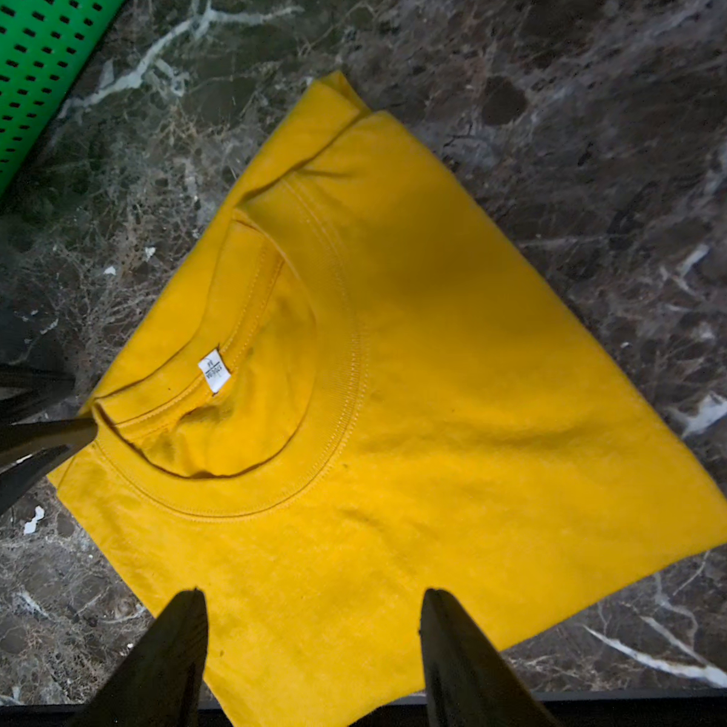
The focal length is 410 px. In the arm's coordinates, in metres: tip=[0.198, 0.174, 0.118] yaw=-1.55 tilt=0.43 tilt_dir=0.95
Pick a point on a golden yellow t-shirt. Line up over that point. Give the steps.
Golden yellow t-shirt: pixel (424, 440)
Where the gripper would land: (384, 446)
Gap right in the image ≈ 0.017 m
Gap up in the image ≈ 0.005 m
Image right, in the arm's axes = (cos(yaw), sin(yaw)) = (cos(-1.55), sin(-1.55)) = (0.021, -1.000)
Image up, in the arm's axes = (-sin(yaw), cos(yaw)) = (1.000, 0.021)
Move = gap right × image right + gap up × image up = 0.017 × (0.021, -1.000) + 0.005 × (1.000, 0.021) = (0.005, -0.017) m
Target = tip + move = (0.198, 0.174) + (0.005, -0.017) = (0.203, 0.157) m
Distance to move = √(0.005² + (-0.017)²) = 0.018 m
Lined up before the move (within 0.02 m)? 0.018 < 0.02, so yes
